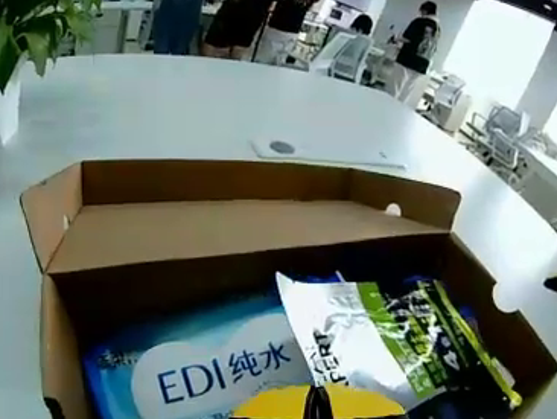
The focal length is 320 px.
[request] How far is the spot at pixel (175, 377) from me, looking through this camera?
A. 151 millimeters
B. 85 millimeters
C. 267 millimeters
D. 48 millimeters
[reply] A. 151 millimeters
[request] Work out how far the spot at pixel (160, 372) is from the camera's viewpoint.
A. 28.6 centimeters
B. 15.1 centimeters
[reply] B. 15.1 centimeters
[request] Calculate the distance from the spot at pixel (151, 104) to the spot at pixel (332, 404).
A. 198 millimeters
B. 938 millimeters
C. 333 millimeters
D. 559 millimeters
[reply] D. 559 millimeters
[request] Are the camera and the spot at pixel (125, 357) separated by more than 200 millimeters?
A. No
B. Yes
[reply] A. No
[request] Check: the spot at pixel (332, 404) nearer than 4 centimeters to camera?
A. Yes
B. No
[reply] B. No
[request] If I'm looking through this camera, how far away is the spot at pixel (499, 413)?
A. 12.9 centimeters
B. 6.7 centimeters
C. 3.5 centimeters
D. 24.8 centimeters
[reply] A. 12.9 centimeters
